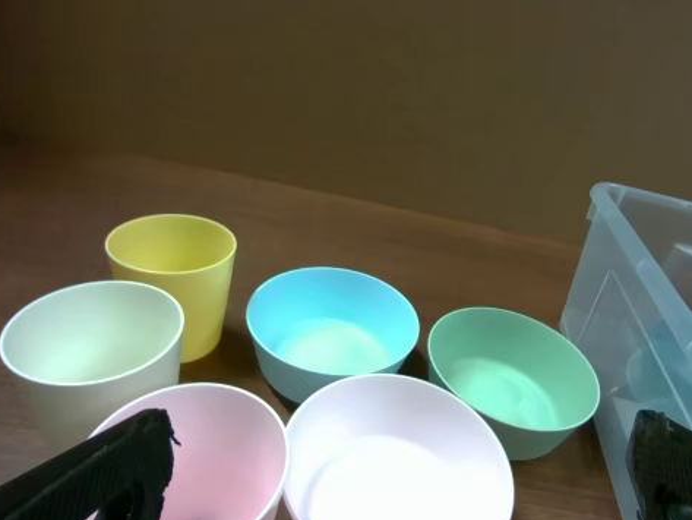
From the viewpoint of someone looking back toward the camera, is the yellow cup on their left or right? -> Right
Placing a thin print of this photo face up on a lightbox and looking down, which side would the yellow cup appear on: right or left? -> Left
